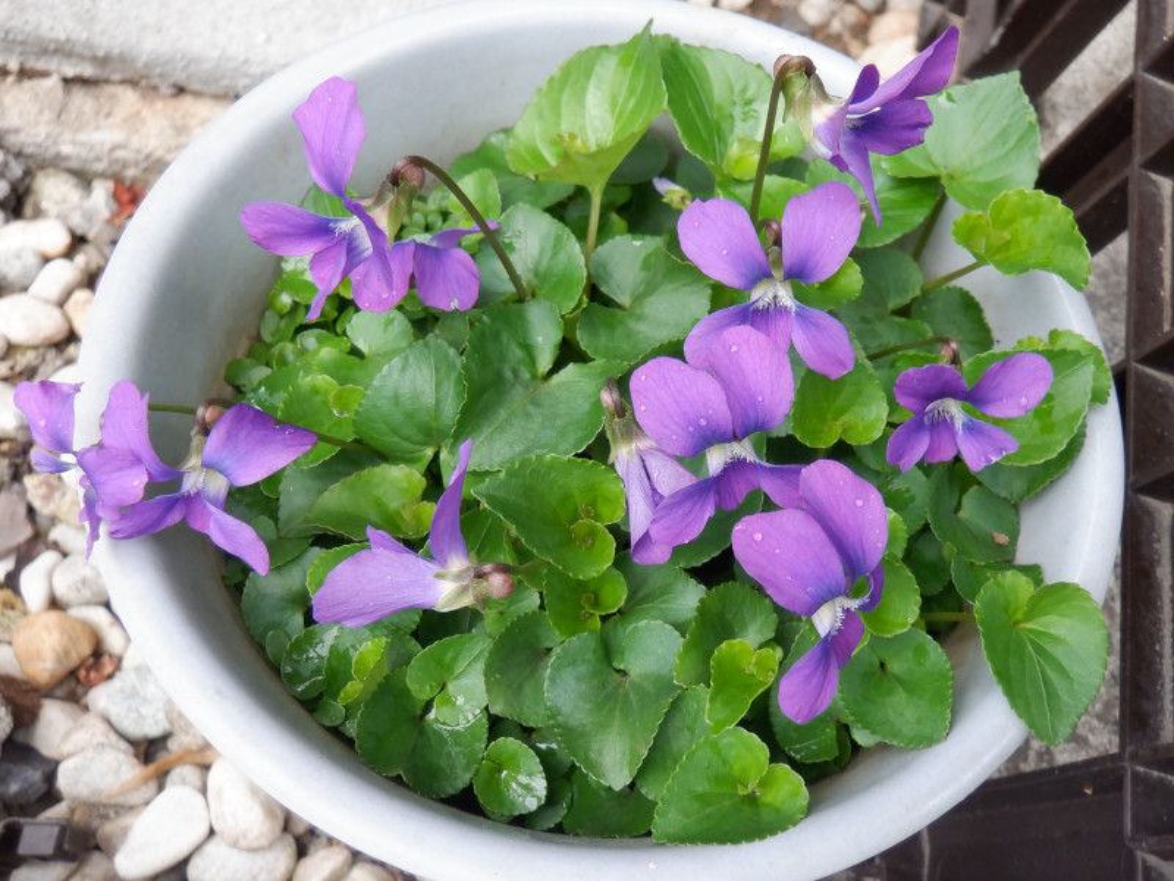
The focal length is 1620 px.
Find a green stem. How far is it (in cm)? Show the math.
Position in the image: (766, 143)
Opposite edges: (755, 225), (781, 66)
Size in pixels = √((781 − 755)² + (225 − 66)²) = 161 px
Physical size ≈ 2.1 cm
Distance from the camera = focal length × physical size ÷ size in pixels = 1620 × 2.1 ÷ 161 = 21.1 cm
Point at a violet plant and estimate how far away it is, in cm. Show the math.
Position in the image: (656, 498)
Opposite edges: (91, 520), (1096, 359)
Size in pixels = √((1096 − 91)² + (520 − 359)²) = 1018 px
Physical size ≈ 13.9 cm
Distance from the camera = focal length × physical size ÷ size in pixels = 1620 × 13.9 ÷ 1018 = 22.1 cm
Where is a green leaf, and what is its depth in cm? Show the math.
Position in the image: (611, 696)
Opposite edges: (586, 771), (640, 621)
Size in pixels = √((640 − 586)² + (771 − 621)²) = 159 px
Physical size ≈ 2.1 cm
Distance from the camera = focal length × physical size ÷ size in pixels = 1620 × 2.1 ÷ 159 = 21.4 cm
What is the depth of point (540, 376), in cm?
23.1
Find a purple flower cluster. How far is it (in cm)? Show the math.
Position in the image: (141, 466)
Opposite edges: (33, 436), (279, 469)
Size in pixels = √((279 − 33)² + (469 − 436)²) = 248 px
Physical size ≈ 3.1 cm
Distance from the camera = focal length × physical size ÷ size in pixels = 1620 × 3.1 ÷ 248 = 20.2 cm
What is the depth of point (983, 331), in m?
0.24
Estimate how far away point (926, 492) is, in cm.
23.0
